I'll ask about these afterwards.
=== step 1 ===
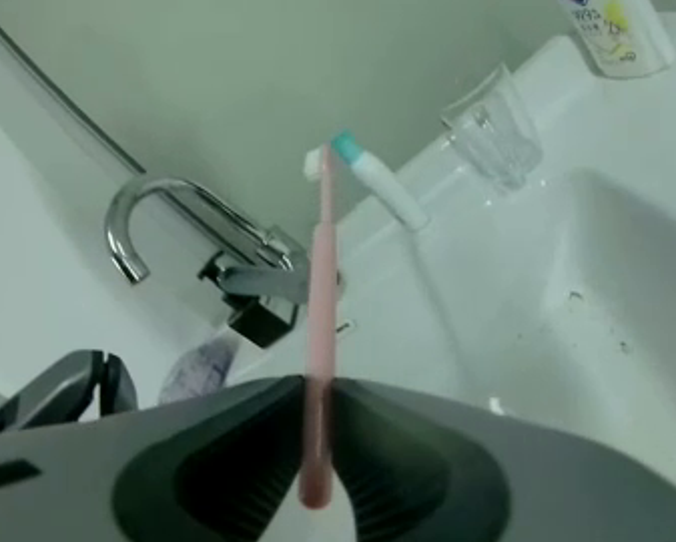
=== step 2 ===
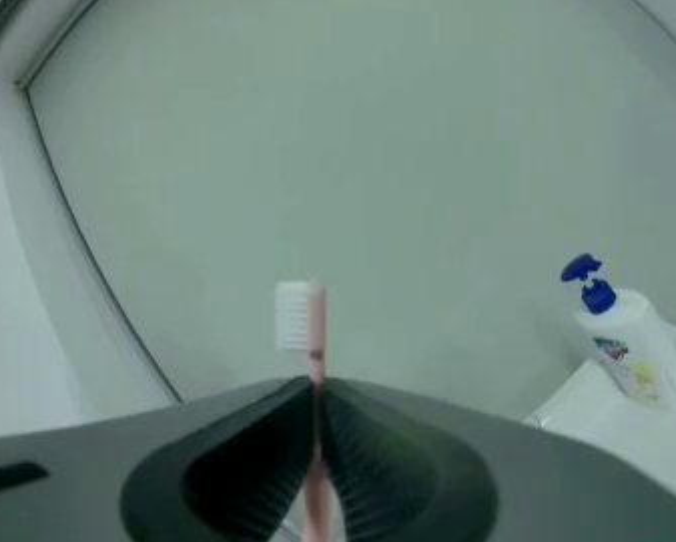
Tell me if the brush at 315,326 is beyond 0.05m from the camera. Yes
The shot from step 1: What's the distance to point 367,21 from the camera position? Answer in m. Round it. Maybe 0.40m.
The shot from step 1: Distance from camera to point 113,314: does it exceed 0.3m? Yes
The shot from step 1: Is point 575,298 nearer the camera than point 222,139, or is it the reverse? Should be point 575,298.
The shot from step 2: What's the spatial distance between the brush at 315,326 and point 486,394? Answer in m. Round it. About 0.55m.
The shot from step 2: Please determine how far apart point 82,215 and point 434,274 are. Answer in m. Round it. It comes to 0.91m.
